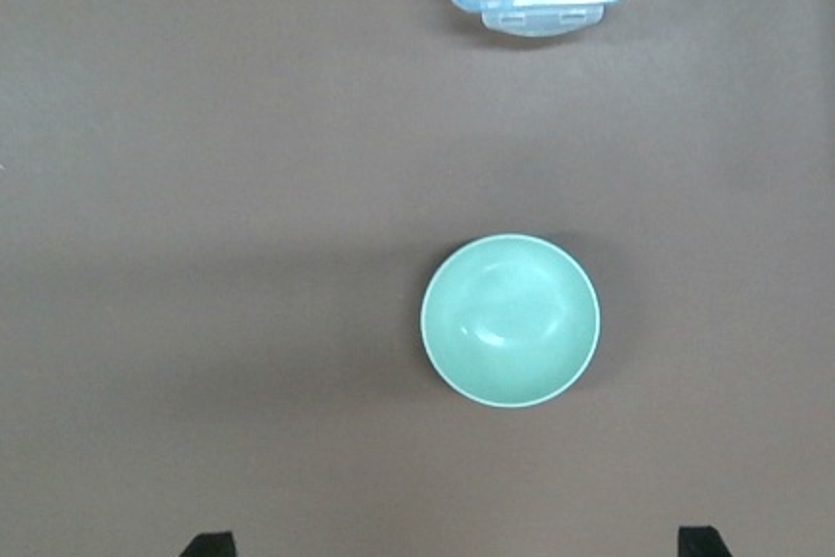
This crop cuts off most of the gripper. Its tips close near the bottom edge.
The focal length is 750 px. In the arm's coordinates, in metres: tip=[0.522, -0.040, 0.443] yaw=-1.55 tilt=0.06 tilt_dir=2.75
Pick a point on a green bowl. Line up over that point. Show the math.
Green bowl: pixel (510, 307)
Going straight down, the gripper lands at: (502, 254)
Error right in the image ≈ 0.006 m
Error up in the image ≈ -0.043 m
Image right, in the arm's axes = (cos(yaw), sin(yaw)) = (cos(-1.55), sin(-1.55)) = (0.021, -1.000)
Image up, in the arm's axes = (-sin(yaw), cos(yaw)) = (1.000, 0.021)
Move = error right × image right + error up × image up = 0.006 × (0.021, -1.000) + (-0.043) × (1.000, 0.021) = (-0.043, -0.007) m
New position = tip + move = (0.522, -0.040) + (-0.043, -0.007) = (0.479, -0.047) m
Distance to move = √((-0.043)² + (-0.007)²) = 0.044 m
Lined up before the move (within 0.02 m)? 0.044 ≥ 0.02, so no
